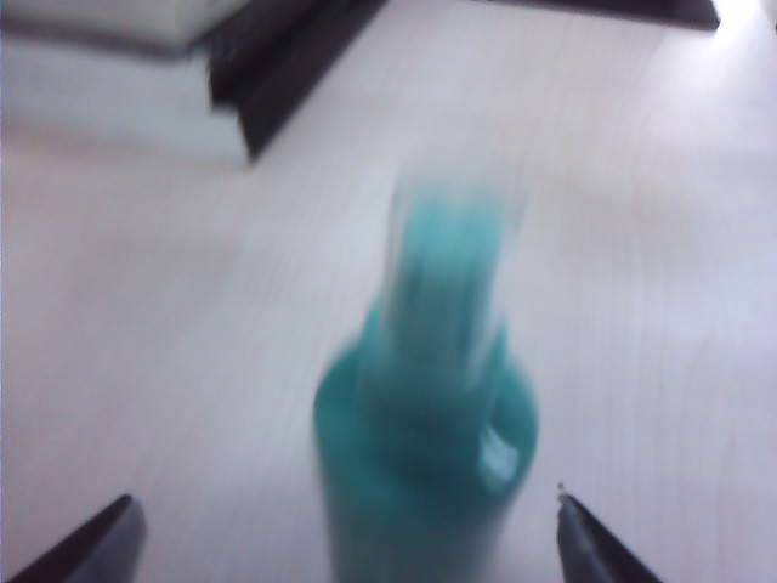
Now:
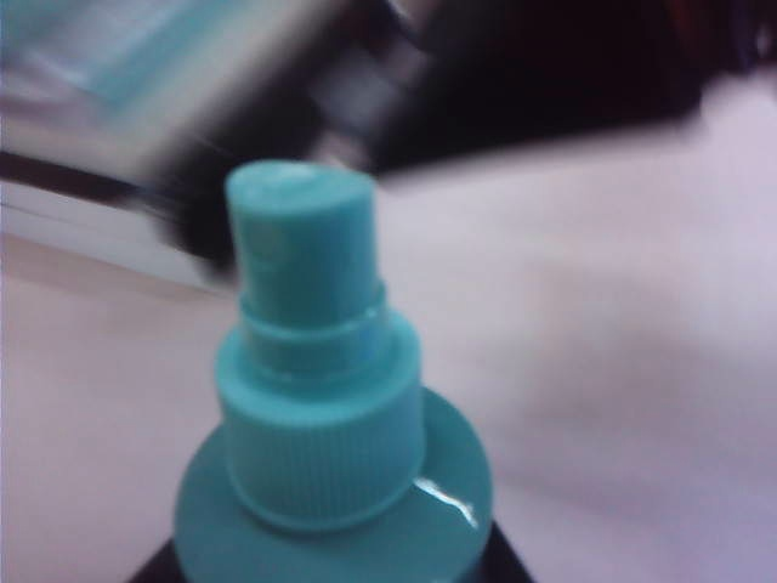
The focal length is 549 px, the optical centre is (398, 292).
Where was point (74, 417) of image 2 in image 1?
[75, 272]
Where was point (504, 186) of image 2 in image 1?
[477, 86]
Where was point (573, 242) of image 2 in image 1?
[548, 126]
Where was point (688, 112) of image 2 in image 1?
moved
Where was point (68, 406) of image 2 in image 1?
[65, 263]
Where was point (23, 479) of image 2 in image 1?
[26, 326]
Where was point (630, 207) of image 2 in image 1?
[592, 101]
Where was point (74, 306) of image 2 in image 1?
[53, 182]
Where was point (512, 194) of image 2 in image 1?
[486, 93]
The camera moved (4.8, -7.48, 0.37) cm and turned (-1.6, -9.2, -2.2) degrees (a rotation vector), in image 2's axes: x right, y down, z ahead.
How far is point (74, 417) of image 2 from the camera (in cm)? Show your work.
Same point in image 1: (75, 272)
Lens distortion: small
Corrected for the turn = (75, 272) rotated by (1.6, 9.2, 2.2) degrees = (185, 249)
Shift in y = 249 − 417 = -168 px
Pixels from centre = 249 − 292 = -43 px
Depth = (focal length × move down − pixels from centre × move ahead) / shift = (549 × (-7.48) − (-43) × 0.37) / (-168) = (-4106.52 − (-15.91)) / (-168) = -4090.61 / (-168) = 24.3 cm
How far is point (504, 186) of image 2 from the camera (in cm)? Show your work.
Same point in image 1: (477, 86)
Lens distortion: small
Corrected for the turn = (477, 86) rotated by (1.6, 9.2, 2.2) degrees = (580, 65)
Shift in y = 65 − 186 = -121 px
Pixels from centre = 65 − 292 = -227 px
Depth = (focal length × move down − pixels from centre × move ahead) / shift = (549 × (-7.48) − (-227) × 0.37) / (-121) = (-4106.52 − (-83.99)) / (-121) = -4022.53 / (-121) = 33.2 cm
